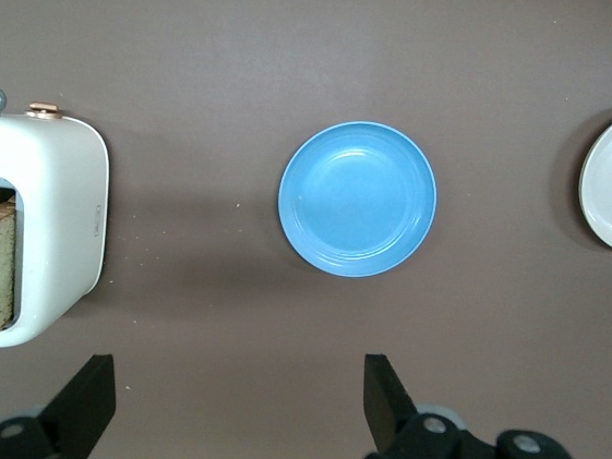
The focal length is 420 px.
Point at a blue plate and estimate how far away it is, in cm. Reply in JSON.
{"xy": [357, 192], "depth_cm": 54.5}
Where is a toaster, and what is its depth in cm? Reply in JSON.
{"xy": [39, 156], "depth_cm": 38.2}
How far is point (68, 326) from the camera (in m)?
0.57
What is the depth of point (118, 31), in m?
0.51
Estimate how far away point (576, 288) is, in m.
0.58
